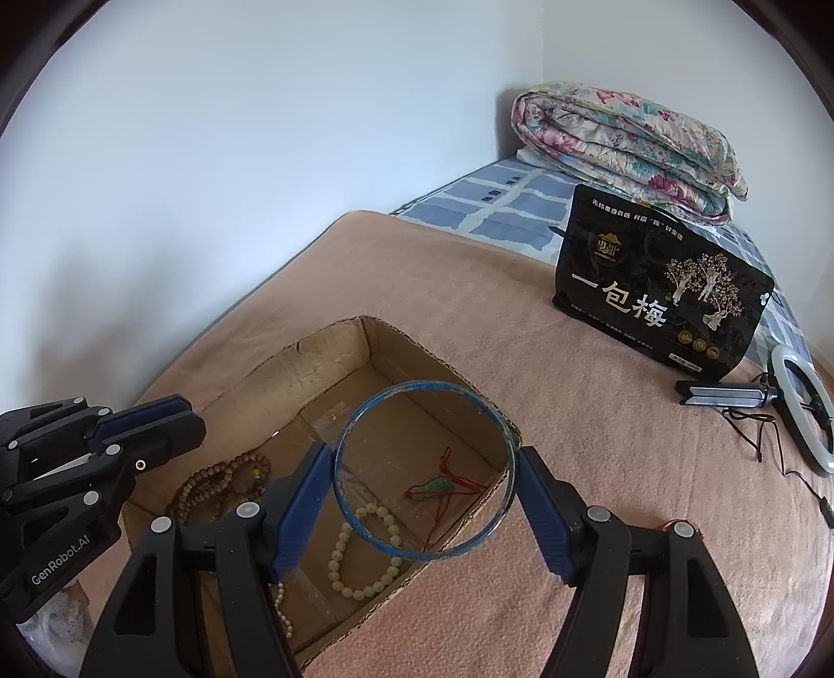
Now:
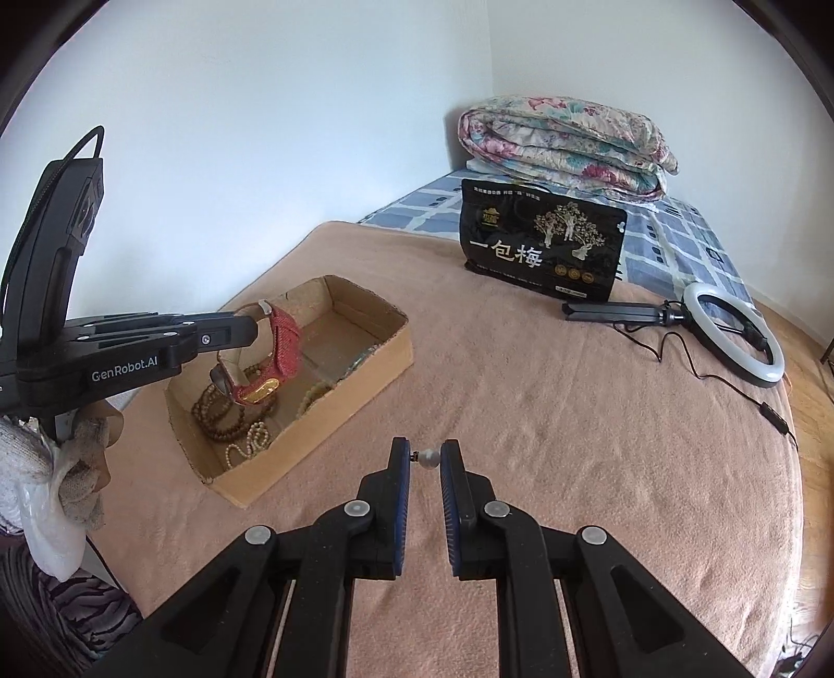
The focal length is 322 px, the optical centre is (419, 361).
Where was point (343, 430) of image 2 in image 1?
[400, 591]
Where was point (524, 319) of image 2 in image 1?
[637, 401]
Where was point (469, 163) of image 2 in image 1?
[521, 152]
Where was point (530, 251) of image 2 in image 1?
[654, 305]
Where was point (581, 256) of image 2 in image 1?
[713, 325]
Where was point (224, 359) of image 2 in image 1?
moved
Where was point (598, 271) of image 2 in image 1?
[726, 348]
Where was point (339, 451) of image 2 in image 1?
[397, 623]
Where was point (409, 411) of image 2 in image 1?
[500, 565]
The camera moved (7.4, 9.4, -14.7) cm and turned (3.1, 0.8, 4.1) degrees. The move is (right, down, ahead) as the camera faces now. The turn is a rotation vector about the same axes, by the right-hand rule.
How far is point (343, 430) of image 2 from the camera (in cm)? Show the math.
In image 1: (400, 591)
Lens distortion: too large to triangulate
Depth by eye ~ 31.4 cm
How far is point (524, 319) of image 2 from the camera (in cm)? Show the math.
In image 1: (637, 401)
Lens distortion: too large to triangulate
Depth by eye ~ 40.9 cm
